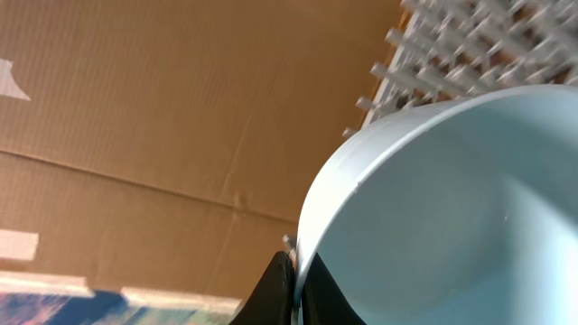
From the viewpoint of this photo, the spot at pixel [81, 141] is 443 millimetres away.
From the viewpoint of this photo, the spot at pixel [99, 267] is 509 millimetres away.
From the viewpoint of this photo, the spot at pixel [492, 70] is 338 millimetres away.
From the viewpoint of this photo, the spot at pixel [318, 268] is 78 millimetres away.
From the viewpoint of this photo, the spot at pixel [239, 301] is 622 millimetres away.
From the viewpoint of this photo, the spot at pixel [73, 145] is 442 millimetres away.
